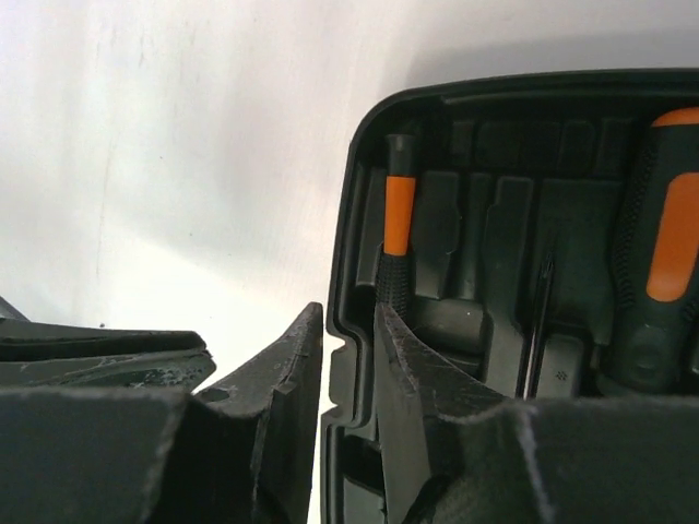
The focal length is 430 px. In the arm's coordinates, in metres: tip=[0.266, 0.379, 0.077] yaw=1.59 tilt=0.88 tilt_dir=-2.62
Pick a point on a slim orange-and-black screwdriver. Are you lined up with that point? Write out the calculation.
Slim orange-and-black screwdriver: at (399, 207)
Spot straight below the gripper: (394, 288)
Gap right in the picture ≈ 0.003 m
Gap up in the picture ≈ 0.035 m
Picture right, in the arm's axes = (cos(yaw), sin(yaw)) = (cos(1.59), sin(1.59)) = (-0.019, 1.000)
Picture up, in the arm's axes = (-sin(yaw), cos(yaw)) = (-1.000, -0.019)
Move = gap right · picture right + gap up · picture up = 0.003 · (-0.019, 1.000) + 0.035 · (-1.000, -0.019) = (-0.035, 0.002) m
Goal = tip + move = (0.266, 0.379) + (-0.035, 0.002) = (0.231, 0.381) m
Distance to move = √((-0.035)² + 0.002²) = 0.035 m
Lined up (within 0.02 m)? 0.035 ≥ 0.02, so no
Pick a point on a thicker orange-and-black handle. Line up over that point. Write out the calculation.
Thicker orange-and-black handle: at (661, 251)
Spot straight below the gripper: (394, 288)
Gap right in the picture ≈ 0.091 m
Gap up in the picture ≈ 0.023 m
Picture right, in the arm's axes = (cos(yaw), sin(yaw)) = (cos(1.59), sin(1.59)) = (-0.019, 1.000)
Picture up, in the arm's axes = (-sin(yaw), cos(yaw)) = (-1.000, -0.019)
Move = gap right · picture right + gap up · picture up = 0.091 · (-0.019, 1.000) + 0.023 · (-1.000, -0.019) = (-0.025, 0.091) m
Goal = tip + move = (0.266, 0.379) + (-0.025, 0.091) = (0.241, 0.470) m
Distance to move = √((-0.025)² + 0.091²) = 0.094 m
Lined up before moving (within 0.02 m)? 0.094 ≥ 0.02, so no
